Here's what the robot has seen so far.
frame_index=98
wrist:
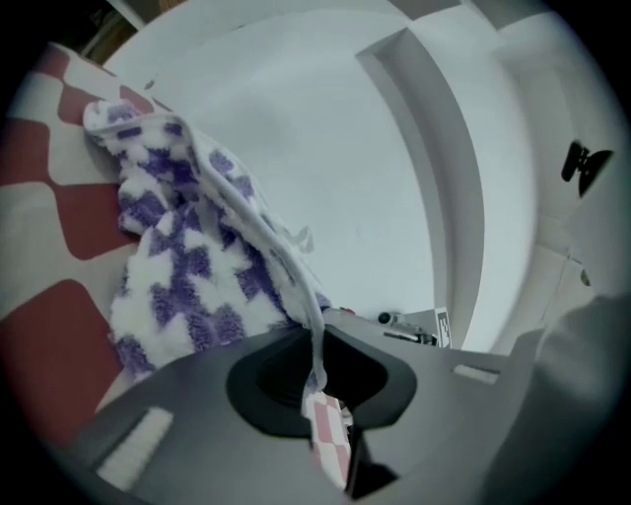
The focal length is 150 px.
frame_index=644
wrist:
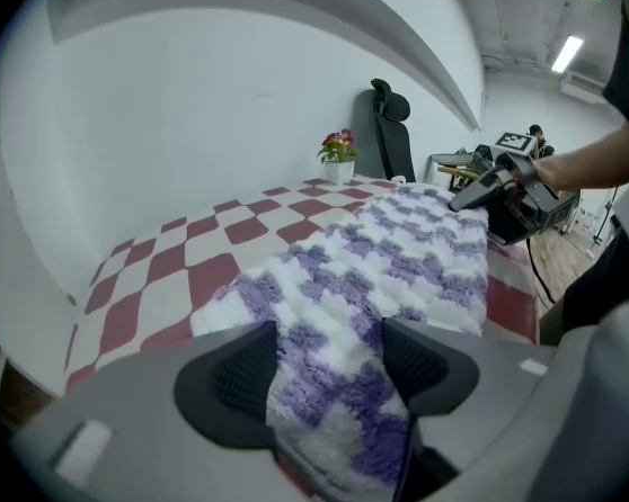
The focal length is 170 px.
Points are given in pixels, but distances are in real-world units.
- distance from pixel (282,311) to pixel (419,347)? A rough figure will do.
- Just about 0.08 m.
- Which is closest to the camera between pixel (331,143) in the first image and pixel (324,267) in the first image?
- That would be pixel (331,143) in the first image.
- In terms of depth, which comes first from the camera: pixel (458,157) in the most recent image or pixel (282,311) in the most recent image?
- pixel (282,311) in the most recent image
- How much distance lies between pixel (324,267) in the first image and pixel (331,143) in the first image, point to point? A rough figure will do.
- About 0.38 m, straight-line.
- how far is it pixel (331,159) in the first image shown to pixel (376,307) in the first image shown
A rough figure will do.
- It's about 0.58 m.
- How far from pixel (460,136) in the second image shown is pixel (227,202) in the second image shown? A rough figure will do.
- My estimate is 2.82 m.
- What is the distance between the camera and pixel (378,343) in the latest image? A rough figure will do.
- That's 0.11 m.
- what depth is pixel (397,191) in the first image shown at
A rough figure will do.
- Somewhere near 0.45 m.
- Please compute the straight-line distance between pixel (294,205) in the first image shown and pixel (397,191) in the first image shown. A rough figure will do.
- That's roughly 0.35 m.
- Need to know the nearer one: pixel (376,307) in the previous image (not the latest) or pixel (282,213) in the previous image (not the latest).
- It looks like pixel (282,213) in the previous image (not the latest) is nearer.
